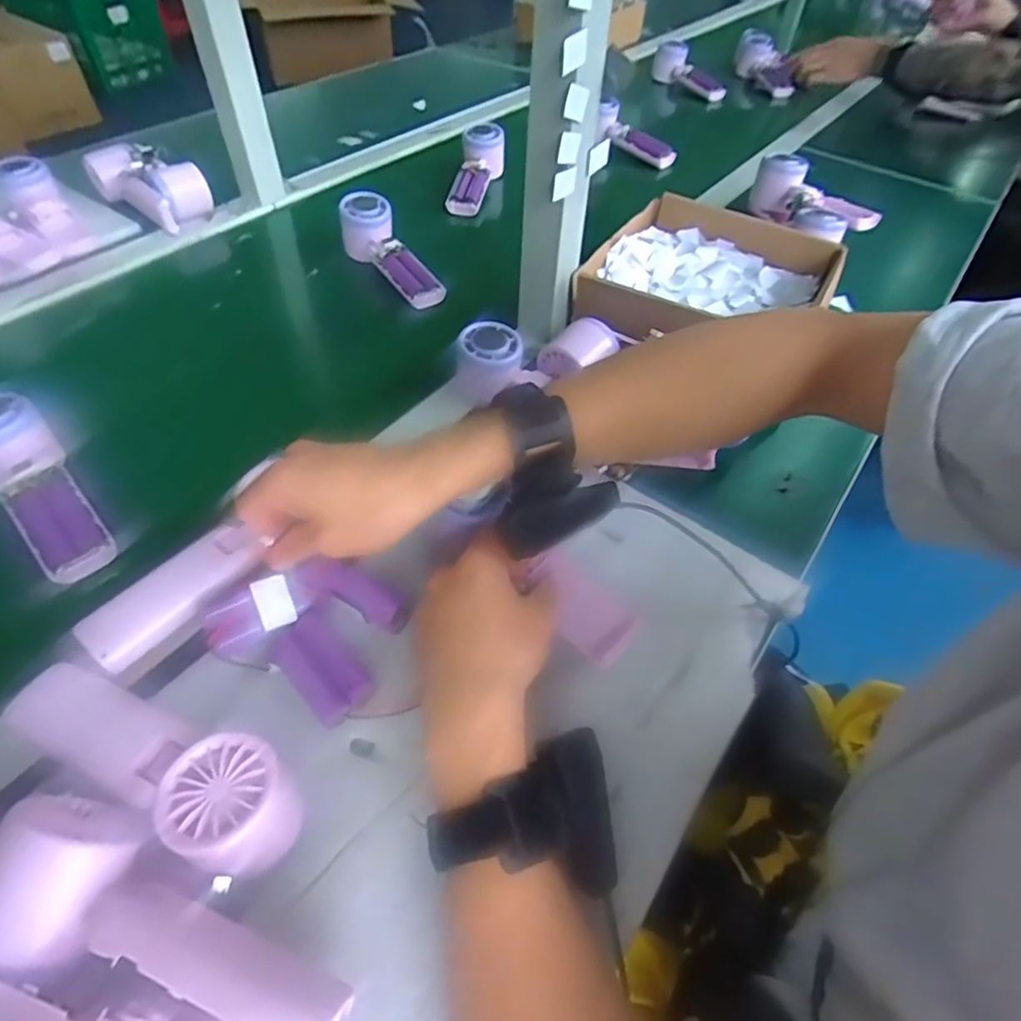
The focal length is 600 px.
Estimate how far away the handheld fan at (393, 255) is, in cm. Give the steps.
Opposite edges: (347, 194), (422, 310)
Physical span ≈ 15.2 cm
Span in pixels = √((422 - 347)² + (310 - 194)²) = 138 px
Depth = focal length × physical span / span in pixels = 600 × 15.2 / 138 = 66.1 cm
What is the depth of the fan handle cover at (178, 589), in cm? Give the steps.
Opposite edges: (90, 655), (254, 535)
Physical span ≈ 12.3 cm
Span in pixels = √((254 - 90)² + (655 - 535)²) = 203 px
Depth = focal length × physical span / span in pixels = 600 × 12.3 / 203 = 36.4 cm
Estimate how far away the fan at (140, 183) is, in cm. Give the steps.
Opposite edges: (88, 152), (208, 215)
Physical span ≈ 16.1 cm
Span in pixels = √((208 - 88)² + (215 - 152)²) = 136 px
Depth = focal length × physical span / span in pixels = 600 × 16.1 / 136 = 71.0 cm
